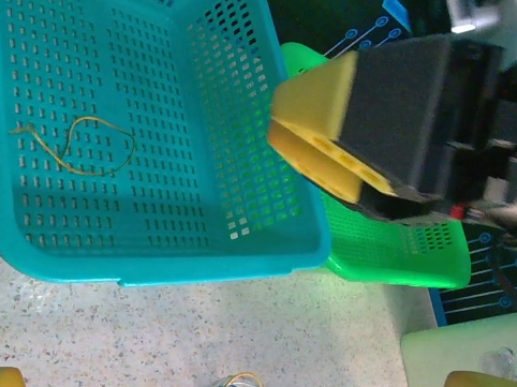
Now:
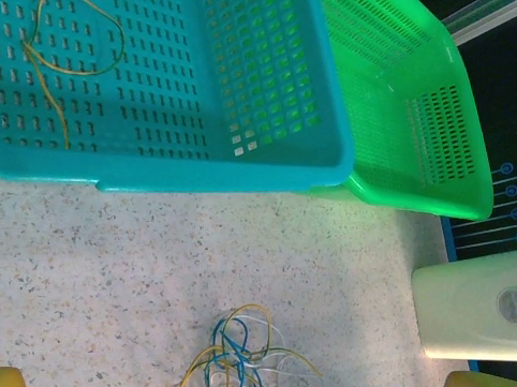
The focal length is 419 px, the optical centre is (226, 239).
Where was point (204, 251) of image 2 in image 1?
[204, 324]
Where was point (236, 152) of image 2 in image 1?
[232, 236]
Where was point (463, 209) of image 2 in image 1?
[441, 279]
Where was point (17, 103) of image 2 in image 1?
[50, 205]
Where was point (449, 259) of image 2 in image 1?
[439, 325]
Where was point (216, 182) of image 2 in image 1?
[211, 274]
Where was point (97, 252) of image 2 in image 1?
[111, 328]
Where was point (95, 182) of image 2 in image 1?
[116, 280]
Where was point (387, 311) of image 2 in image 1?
[377, 376]
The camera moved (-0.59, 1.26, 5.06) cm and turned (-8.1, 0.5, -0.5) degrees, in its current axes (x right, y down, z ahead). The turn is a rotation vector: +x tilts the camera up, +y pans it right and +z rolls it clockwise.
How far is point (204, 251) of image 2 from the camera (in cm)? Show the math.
Same point in image 1: (204, 324)
Lens distortion: small
With the camera's turn undone = (204, 324) rotated by (8.1, -0.5, 0.5) degrees = (200, 263)
Disparity in y = 263 − 251 = 12 px
Pixels from centre = 263 − 239 = 24 px
Depth = (focal length × move down − pixels from centre × move ahead) ÷ disparity = (419 × 1.26 − 24 × 5.06) ÷ 12 = (527.94 − 121.44) ÷ 12 = 406.5 ÷ 12 = 33.9 cm
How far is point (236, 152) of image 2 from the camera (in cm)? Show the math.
Same point in image 1: (232, 236)
Lens distortion: small
With the camera's turn undone = (232, 236) rotated by (8.1, -0.5, 0.5) degrees = (229, 176)
Disparity in y = 176 − 152 = 24 px
Pixels from centre = 176 − 239 = -63 px
Depth = (focal length × move down − pixels from centre × move ahead) ÷ disparity = (419 × 1.26 − (-63) × 5.06) ÷ 24 = (527.94 − (-318.78)) ÷ 24 = 846.72 ÷ 24 = 35.3 cm
